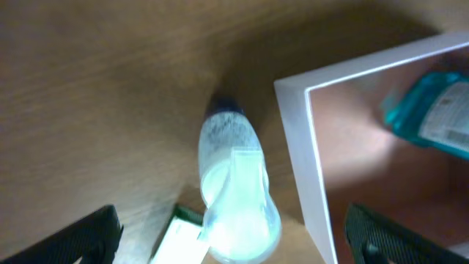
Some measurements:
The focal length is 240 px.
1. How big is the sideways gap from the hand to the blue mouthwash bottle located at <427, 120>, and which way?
It comes to 7.3 in right.
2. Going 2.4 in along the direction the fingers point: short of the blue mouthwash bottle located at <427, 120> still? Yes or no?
yes
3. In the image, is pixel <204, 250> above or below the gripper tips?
Pixel <204, 250> appears below the gripper tips in the image.
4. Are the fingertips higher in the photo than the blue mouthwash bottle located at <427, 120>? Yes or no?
No.
